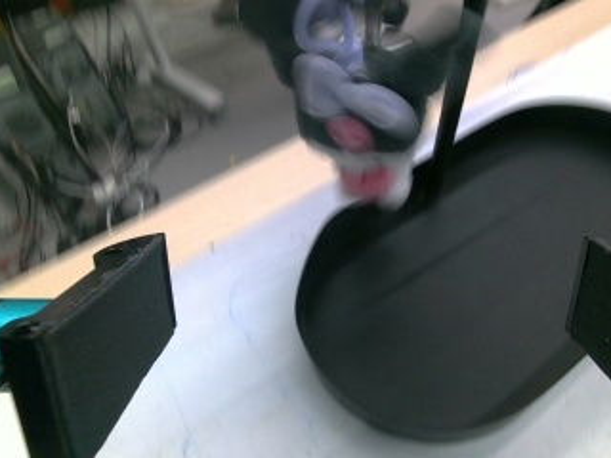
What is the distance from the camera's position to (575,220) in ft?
0.906

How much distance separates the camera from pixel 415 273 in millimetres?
268

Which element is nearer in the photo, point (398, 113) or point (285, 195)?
point (398, 113)

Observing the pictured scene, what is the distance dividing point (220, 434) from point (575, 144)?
332mm

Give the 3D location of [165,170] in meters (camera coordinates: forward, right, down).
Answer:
(1.365, -0.451, -0.188)

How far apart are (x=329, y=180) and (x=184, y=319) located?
157mm

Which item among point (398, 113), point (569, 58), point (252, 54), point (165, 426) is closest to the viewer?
point (398, 113)

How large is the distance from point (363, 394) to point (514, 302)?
108 mm

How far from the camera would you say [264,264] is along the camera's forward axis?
0.290 m

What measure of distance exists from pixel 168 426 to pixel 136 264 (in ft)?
0.622

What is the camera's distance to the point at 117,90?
167.0 cm

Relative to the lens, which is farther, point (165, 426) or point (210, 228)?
point (210, 228)

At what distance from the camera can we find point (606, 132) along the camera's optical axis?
0.310 m

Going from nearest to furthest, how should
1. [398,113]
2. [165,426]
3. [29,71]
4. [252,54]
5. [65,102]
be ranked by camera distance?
1. [398,113]
2. [165,426]
3. [29,71]
4. [65,102]
5. [252,54]

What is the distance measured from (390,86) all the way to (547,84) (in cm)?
29.3

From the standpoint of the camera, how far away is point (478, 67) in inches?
16.99

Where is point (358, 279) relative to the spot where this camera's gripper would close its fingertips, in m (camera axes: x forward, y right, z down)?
(0.158, 0.019, 0.026)

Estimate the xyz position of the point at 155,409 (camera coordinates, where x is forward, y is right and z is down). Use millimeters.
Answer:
(238, -84, 102)

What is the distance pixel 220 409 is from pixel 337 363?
0.228ft

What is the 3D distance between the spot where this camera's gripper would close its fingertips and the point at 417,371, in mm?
145

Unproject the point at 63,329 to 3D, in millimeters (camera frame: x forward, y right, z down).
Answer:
(58, -33, 14)

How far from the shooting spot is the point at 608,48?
39.9 cm

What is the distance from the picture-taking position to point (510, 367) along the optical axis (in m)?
0.223

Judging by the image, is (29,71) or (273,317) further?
(29,71)

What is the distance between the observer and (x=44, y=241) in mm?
1233

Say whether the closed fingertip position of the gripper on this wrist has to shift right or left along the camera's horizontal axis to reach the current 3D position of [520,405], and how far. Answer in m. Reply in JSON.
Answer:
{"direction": "right", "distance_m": 0.091}

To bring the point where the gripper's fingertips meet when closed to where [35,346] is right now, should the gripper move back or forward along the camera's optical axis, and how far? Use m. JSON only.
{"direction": "back", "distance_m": 0.058}
